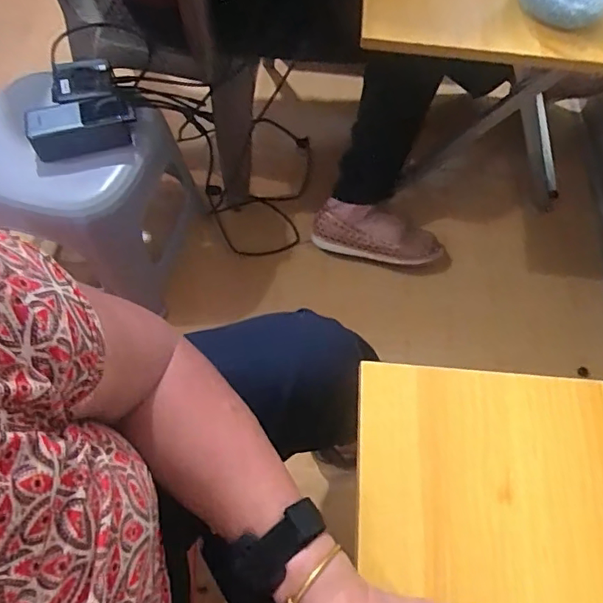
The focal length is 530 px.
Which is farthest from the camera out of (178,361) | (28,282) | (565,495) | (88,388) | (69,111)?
(69,111)

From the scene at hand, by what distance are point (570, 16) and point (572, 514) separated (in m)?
0.530

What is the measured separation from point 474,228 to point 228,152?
21.71 inches

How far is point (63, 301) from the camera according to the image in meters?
0.256

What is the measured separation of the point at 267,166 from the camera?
1.066 metres

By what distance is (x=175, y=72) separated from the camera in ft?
2.612

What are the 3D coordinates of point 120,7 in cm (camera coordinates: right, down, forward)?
(-25.8, -42.0, 75.5)

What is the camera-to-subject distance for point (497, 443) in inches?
15.72

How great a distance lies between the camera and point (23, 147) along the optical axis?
678 millimetres

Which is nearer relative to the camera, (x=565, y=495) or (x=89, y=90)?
(x=565, y=495)

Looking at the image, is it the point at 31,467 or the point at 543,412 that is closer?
the point at 31,467

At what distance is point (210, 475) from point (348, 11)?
706 mm

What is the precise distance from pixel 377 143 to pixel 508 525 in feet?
2.491

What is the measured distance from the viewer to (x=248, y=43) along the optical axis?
2.546 ft

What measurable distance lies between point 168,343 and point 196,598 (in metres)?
0.552

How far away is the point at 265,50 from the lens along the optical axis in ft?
2.621

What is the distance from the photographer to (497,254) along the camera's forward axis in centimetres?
109.0

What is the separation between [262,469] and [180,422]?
59 millimetres

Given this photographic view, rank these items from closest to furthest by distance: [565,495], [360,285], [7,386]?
[7,386], [565,495], [360,285]

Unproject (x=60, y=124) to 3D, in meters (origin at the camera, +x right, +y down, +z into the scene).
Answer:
(-0.303, -0.222, 0.667)

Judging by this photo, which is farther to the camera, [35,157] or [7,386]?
[35,157]

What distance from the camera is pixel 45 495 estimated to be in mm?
213

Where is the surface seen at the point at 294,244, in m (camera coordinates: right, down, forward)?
(-0.013, -0.110, 1.016)
